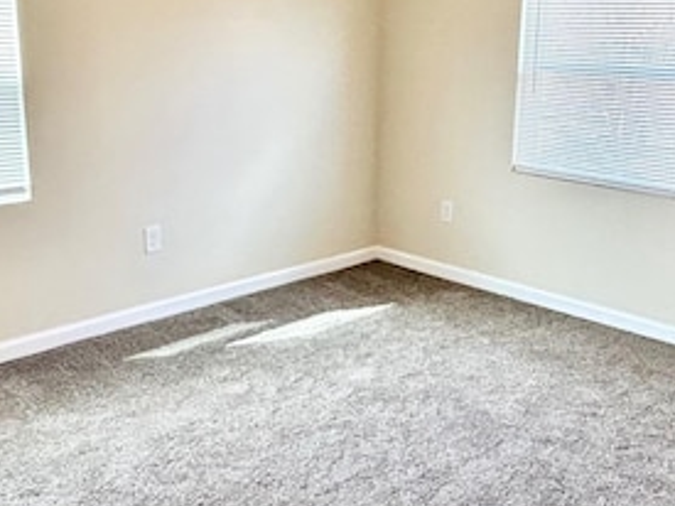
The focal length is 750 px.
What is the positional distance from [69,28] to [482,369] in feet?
7.30

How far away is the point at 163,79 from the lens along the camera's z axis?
3.45 m

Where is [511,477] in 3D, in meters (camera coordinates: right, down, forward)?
(0.57, 0.71, 2.46)

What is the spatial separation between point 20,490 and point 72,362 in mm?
908

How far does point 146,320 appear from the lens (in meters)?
3.69

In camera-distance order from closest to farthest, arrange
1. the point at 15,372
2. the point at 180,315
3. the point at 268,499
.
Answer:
the point at 268,499 < the point at 15,372 < the point at 180,315

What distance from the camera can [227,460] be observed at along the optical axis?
256cm

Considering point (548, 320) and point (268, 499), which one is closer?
point (268, 499)

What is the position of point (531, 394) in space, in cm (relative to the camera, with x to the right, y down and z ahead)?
(78, 55, 301)

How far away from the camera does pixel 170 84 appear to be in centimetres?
349

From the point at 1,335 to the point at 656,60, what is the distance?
305 centimetres

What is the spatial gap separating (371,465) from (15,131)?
1.91 meters

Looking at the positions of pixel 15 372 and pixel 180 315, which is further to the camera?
pixel 180 315

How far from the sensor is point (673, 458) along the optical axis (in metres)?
2.54

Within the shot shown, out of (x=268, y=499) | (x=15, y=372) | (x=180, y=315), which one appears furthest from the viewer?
(x=180, y=315)

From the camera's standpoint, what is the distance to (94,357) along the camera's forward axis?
10.9 ft

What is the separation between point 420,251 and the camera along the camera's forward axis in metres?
4.50

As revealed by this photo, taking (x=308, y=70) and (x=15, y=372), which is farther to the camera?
(x=308, y=70)

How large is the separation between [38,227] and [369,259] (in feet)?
6.74

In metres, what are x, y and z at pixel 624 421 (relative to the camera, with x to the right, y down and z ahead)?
(1.07, 0.62, 2.79)

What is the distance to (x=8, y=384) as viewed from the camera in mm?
3094

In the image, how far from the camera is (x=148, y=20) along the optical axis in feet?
11.0

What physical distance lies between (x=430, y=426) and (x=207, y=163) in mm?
1738
